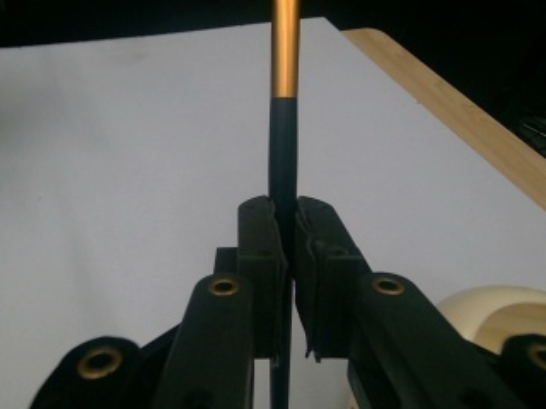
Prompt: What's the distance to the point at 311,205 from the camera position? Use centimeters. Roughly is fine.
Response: 10 cm

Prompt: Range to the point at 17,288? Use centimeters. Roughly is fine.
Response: 21 cm

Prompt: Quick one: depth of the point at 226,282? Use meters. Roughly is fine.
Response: 0.07 m

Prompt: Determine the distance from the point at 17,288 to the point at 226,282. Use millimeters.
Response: 204 mm

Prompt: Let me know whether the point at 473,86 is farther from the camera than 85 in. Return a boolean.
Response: false

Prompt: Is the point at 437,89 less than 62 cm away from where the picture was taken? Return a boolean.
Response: true

